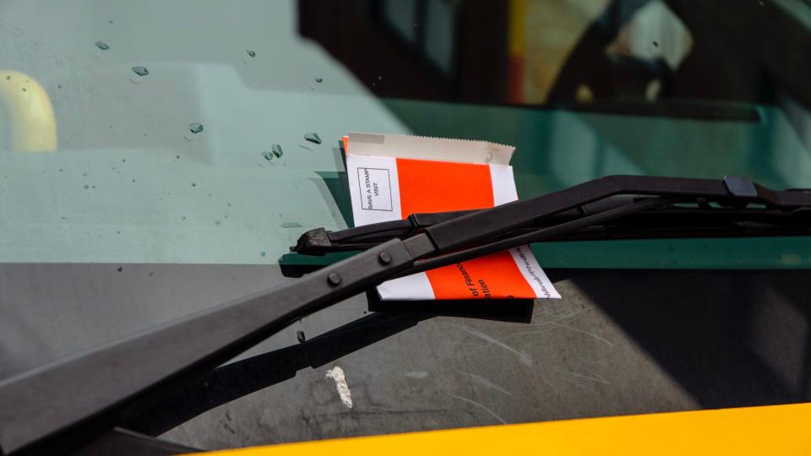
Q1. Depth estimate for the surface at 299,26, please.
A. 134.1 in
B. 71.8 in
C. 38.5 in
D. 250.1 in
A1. C

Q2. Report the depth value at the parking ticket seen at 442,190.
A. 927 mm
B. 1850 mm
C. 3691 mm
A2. A

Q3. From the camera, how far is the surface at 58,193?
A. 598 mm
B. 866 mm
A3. B

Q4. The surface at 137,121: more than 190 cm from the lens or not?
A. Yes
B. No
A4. B

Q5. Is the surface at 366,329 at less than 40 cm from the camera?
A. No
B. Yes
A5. A

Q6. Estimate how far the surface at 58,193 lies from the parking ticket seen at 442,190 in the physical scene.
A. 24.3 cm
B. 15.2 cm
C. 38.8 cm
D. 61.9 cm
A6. A

